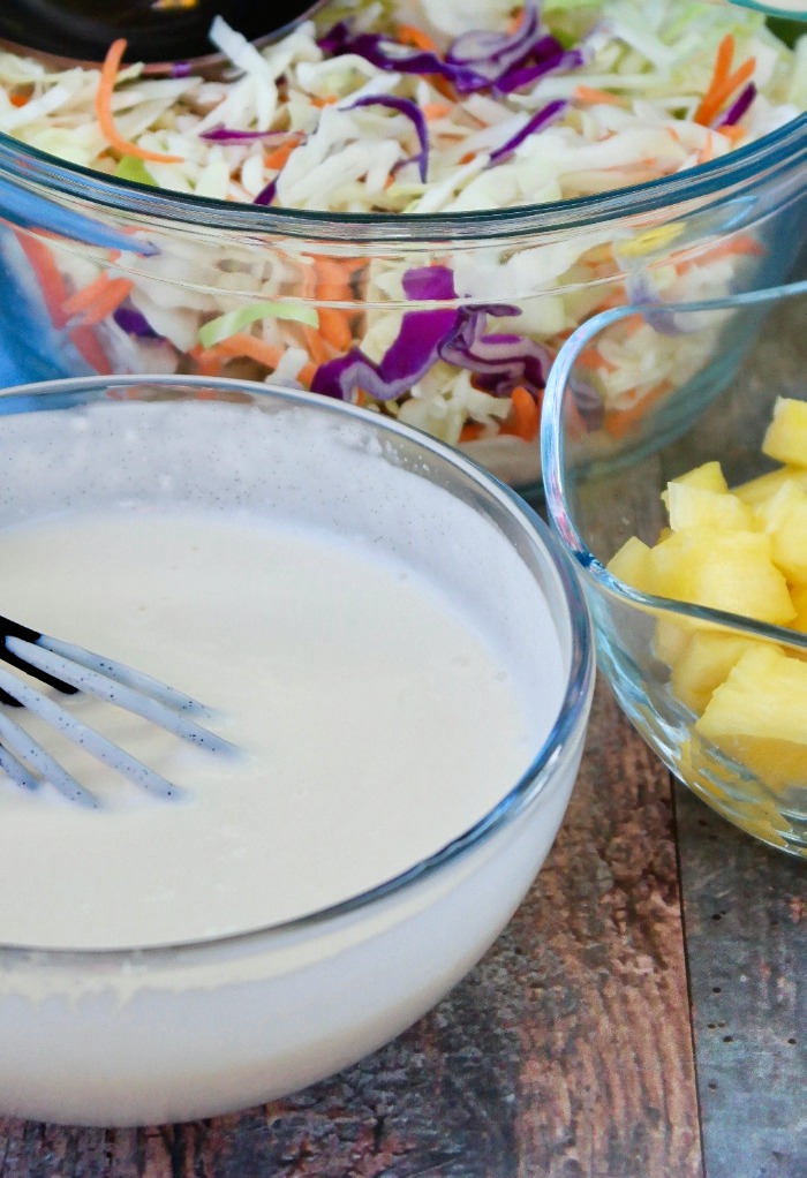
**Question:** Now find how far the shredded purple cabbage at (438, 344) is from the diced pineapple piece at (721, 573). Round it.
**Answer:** Around 0.10 m

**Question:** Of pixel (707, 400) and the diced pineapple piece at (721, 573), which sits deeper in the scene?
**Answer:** Pixel (707, 400)

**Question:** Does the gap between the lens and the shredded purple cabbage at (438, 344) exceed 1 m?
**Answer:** No

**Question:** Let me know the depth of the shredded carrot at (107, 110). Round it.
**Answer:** Around 0.57 m

